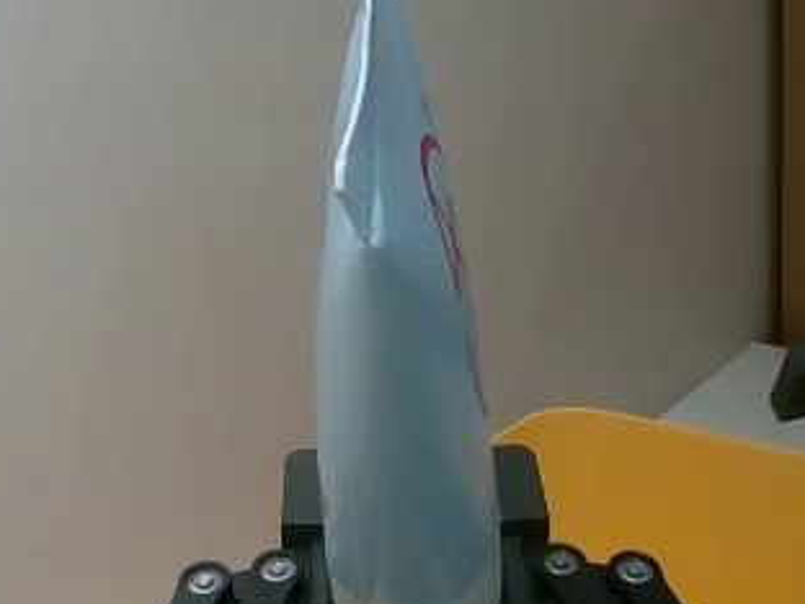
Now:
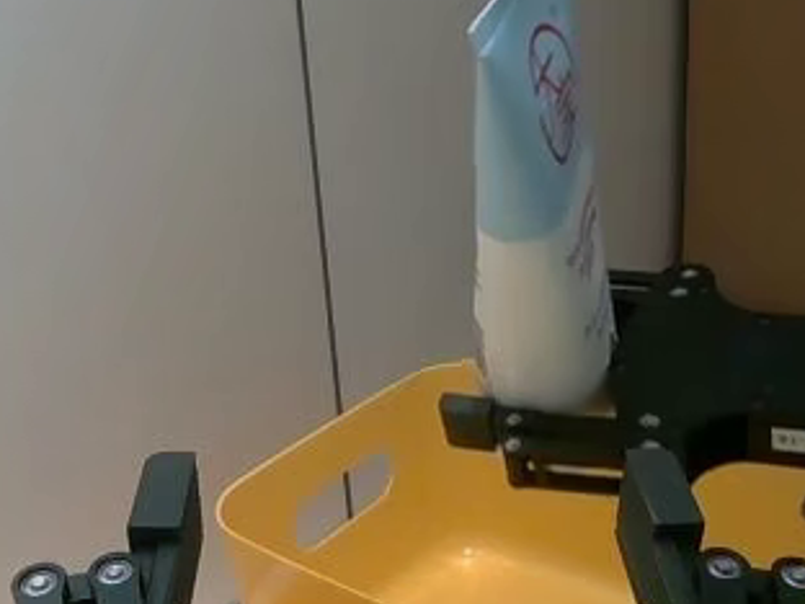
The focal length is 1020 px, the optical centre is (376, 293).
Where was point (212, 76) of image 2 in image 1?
[318, 131]
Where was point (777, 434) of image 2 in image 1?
moved
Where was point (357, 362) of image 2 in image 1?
hidden
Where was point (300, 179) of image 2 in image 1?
hidden
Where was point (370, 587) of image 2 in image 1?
out of view
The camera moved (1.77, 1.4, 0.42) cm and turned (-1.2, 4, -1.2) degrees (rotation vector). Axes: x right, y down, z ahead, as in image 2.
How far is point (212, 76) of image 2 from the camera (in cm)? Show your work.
In image 1: (318, 131)
Lens distortion: small
Corrected for the turn = (318, 131) rotated by (1.2, -4, 1.2) degrees = (249, 106)
Shift in x = 249 - 212 = 37 px
Pixels from centre = 249 - 376 = -127 px
Depth = (focal length · move right - pixels from centre · move ahead) / shift = (1020 · 1.77 - (-127) · 0.42) / 37 = (1805.4 - (-53.34)) / 37 = 1858.74 / 37 = 50.2 cm
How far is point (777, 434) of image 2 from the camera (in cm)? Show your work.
In image 1: it moved, so can't triangulate
Depth by eye ≈ 29.8 cm
